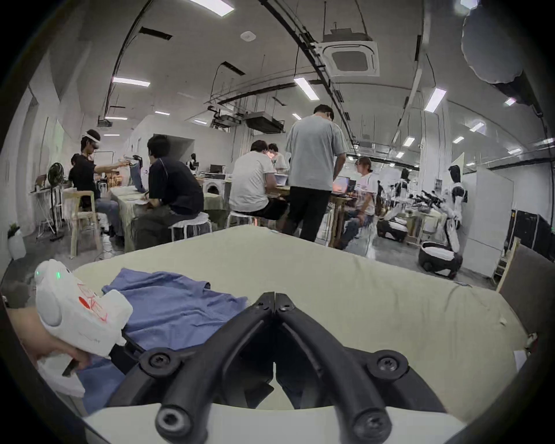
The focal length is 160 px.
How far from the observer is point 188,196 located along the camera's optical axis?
1131 millimetres

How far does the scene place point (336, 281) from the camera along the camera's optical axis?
1.954 ft

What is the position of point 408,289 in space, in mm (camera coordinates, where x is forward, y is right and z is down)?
(522, 565, 291)

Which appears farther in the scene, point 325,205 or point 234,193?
point 234,193

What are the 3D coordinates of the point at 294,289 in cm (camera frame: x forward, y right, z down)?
(53.0, 5.9, 23.1)

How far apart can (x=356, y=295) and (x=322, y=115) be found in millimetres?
1446

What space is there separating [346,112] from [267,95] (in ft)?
11.778

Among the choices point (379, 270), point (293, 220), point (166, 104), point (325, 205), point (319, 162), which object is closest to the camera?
point (379, 270)

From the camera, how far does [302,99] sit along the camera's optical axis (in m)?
5.574

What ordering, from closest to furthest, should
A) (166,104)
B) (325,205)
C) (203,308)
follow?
(203,308) < (325,205) < (166,104)

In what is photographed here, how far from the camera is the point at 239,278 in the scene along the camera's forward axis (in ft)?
1.826

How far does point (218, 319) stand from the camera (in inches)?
13.83

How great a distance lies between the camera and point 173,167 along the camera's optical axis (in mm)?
1025

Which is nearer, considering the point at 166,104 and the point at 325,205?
the point at 325,205

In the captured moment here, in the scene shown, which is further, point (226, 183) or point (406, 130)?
point (406, 130)

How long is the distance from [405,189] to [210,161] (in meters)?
7.102

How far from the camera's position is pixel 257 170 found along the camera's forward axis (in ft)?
4.972

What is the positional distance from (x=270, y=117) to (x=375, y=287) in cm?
695.7

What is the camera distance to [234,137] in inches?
279.76

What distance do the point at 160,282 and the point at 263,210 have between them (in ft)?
4.302

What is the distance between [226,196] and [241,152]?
18.286ft

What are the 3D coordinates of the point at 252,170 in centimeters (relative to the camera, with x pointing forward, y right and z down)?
(150.7, -23.9, -49.7)

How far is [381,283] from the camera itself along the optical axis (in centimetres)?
58.1
